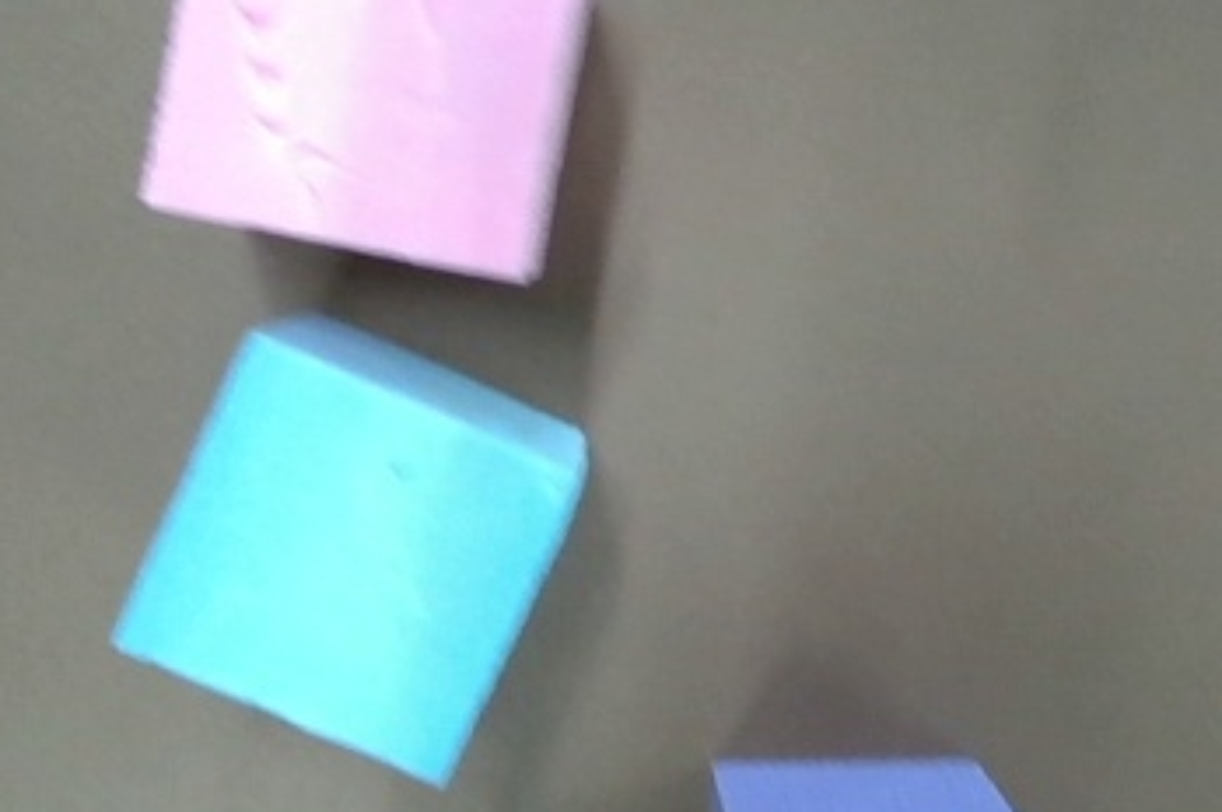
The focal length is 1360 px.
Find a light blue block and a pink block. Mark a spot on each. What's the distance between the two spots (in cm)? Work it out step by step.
Light blue block: at (372, 512), depth: about 23.0 cm
Pink block: at (379, 33), depth: about 22.1 cm
Difference across the image: about 7.9 cm
Depth difference = 23.0 - 22.1 = 0.9 cm
Straight-line distance = sqrt(difference across the image^2 + depth difference^2) = sqrt(7.9^2 + 0.9^2) = 8.0 cm
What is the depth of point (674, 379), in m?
0.290
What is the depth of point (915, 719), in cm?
30.3
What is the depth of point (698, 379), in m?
0.290
